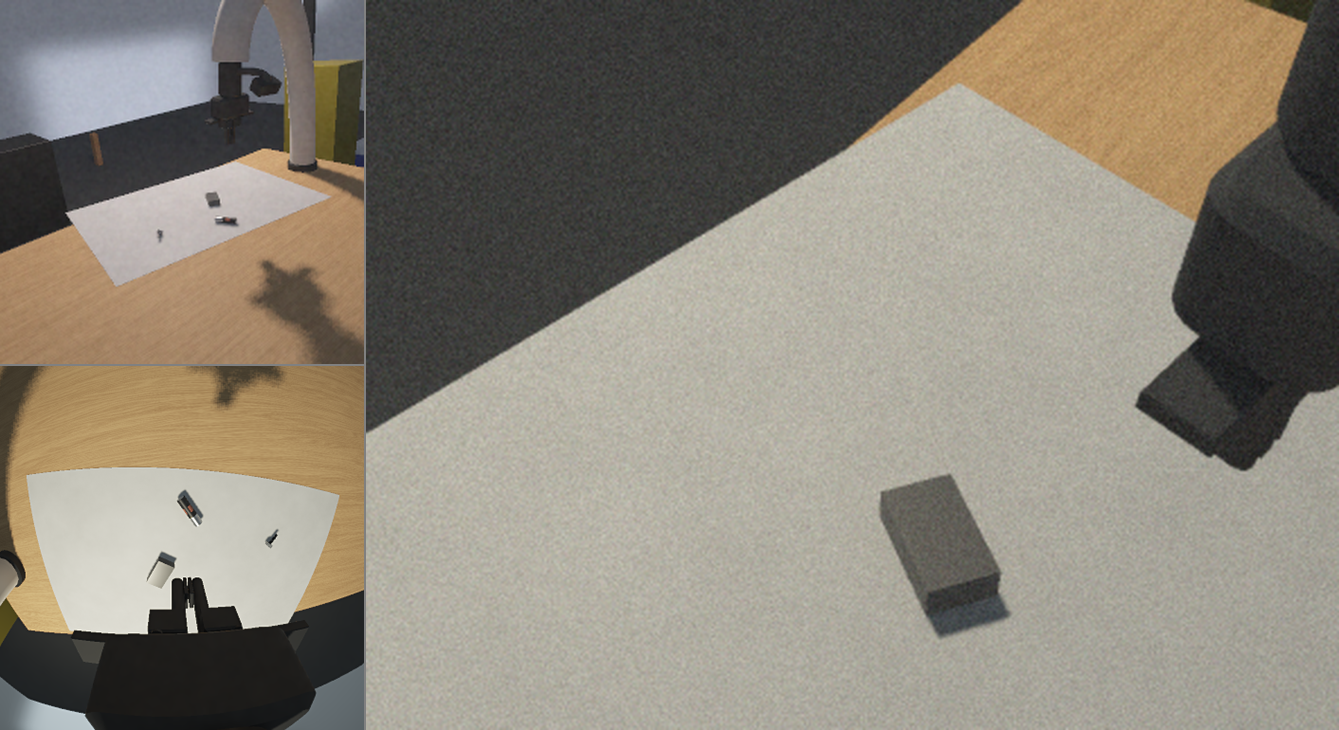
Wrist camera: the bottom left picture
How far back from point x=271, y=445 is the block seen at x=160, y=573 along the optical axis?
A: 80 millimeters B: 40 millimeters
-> A
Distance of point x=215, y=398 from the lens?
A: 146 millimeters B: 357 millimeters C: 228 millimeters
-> C
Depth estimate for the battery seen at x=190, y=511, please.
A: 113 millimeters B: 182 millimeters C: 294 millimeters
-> C
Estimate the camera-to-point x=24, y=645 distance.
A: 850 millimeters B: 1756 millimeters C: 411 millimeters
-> B
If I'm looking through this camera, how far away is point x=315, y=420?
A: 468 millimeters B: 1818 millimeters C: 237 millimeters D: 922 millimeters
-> C
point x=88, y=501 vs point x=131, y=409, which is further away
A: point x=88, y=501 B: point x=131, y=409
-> A
